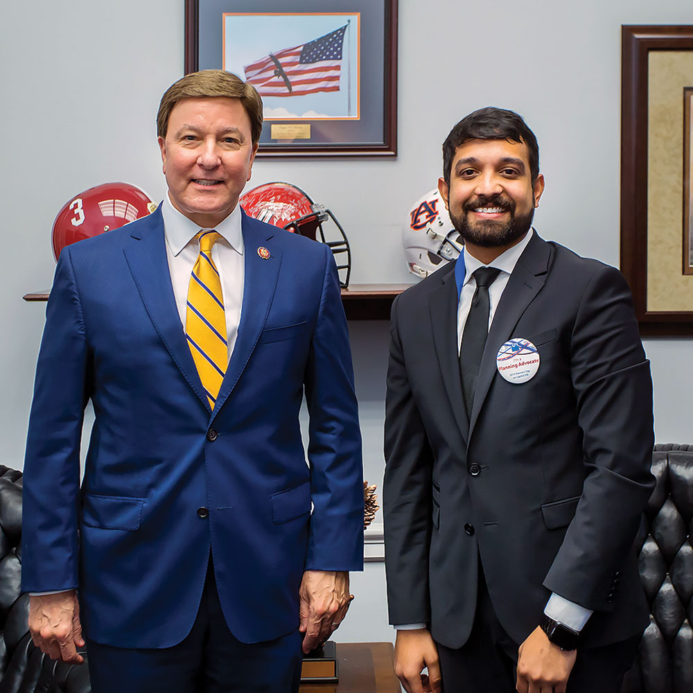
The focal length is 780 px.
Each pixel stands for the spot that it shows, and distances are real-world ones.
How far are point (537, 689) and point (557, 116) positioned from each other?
1872 mm

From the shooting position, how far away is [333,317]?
145 cm

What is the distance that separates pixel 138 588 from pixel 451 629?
0.54 meters

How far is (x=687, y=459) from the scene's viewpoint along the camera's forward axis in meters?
2.09

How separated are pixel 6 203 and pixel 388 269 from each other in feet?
4.15

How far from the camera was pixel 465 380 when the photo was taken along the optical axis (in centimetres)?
140

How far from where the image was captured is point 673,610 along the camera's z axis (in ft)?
6.60

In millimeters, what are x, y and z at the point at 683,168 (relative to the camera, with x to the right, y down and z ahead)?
(1102, -583, 2541)

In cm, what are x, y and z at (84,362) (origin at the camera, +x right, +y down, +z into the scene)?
(-45, 3, 133)

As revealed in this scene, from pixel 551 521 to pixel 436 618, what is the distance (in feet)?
0.91

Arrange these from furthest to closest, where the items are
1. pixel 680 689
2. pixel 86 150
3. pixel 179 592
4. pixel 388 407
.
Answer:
pixel 86 150 → pixel 680 689 → pixel 388 407 → pixel 179 592

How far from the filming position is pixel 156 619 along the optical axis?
4.25 feet

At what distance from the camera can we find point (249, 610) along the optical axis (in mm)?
1310

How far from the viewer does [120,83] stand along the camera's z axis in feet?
8.29

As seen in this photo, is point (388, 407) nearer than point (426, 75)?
Yes

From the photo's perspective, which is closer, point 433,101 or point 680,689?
point 680,689

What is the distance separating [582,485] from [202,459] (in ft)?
2.12

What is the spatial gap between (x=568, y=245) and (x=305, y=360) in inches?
57.2

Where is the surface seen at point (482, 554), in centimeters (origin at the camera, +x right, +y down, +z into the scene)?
(23, 36, 134)

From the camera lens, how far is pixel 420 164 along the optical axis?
2.55m

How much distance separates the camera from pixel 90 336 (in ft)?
4.34

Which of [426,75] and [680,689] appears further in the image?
[426,75]

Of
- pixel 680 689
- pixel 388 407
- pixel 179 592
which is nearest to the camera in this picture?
pixel 179 592
